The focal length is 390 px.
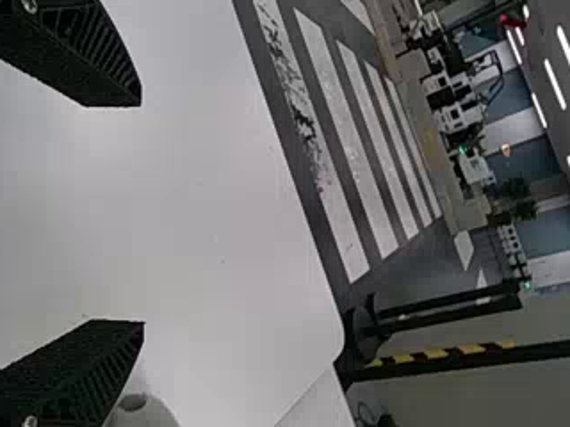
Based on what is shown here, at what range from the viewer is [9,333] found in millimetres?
240

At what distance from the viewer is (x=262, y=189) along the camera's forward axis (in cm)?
53.1

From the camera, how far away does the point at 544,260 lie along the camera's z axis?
13515 millimetres

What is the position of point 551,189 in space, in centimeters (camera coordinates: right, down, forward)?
(906.4, -82.2, 1301.2)

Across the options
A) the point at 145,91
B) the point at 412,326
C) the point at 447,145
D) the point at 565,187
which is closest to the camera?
the point at 145,91

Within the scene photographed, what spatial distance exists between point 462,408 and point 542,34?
9174 mm

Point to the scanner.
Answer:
[150,415]

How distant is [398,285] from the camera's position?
3242mm

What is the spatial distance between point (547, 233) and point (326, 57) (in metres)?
13.355

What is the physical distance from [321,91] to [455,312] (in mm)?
1989

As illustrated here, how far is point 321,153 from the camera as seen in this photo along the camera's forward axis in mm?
2756

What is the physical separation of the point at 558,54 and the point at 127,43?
31.802ft

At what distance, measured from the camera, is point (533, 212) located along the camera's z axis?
43.313ft

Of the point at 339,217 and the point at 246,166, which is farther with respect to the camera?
the point at 339,217

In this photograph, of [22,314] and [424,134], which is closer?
[22,314]

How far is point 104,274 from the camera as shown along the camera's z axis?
0.992ft

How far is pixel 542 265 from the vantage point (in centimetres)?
1357.3

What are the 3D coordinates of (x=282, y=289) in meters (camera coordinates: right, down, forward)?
(-0.003, 0.097, 0.495)
